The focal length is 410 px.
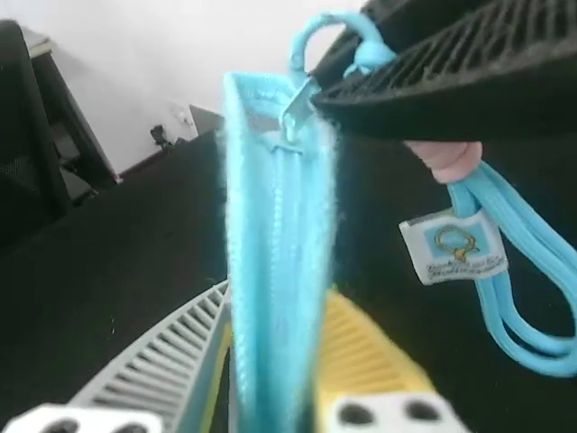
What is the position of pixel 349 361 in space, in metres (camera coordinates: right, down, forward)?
(0.016, 0.034, 0.094)

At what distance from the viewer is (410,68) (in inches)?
4.77

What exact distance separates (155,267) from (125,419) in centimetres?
34.9

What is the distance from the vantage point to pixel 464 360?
10.75 inches

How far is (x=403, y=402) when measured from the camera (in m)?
0.077

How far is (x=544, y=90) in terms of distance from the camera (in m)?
0.087

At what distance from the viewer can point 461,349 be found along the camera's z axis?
0.915 feet

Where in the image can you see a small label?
(453, 246)

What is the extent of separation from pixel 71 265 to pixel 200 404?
0.403 meters

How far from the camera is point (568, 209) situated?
0.345 meters

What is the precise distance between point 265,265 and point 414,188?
1.070 ft

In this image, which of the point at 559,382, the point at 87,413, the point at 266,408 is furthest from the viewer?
the point at 559,382

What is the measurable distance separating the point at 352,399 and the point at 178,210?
16.22 inches

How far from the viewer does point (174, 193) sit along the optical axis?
49.6cm

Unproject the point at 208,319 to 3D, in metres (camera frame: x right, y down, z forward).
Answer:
(-0.018, 0.028, 0.107)

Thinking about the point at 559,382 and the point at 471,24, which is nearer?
the point at 471,24

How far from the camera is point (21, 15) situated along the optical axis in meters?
1.304

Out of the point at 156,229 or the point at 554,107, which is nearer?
the point at 554,107
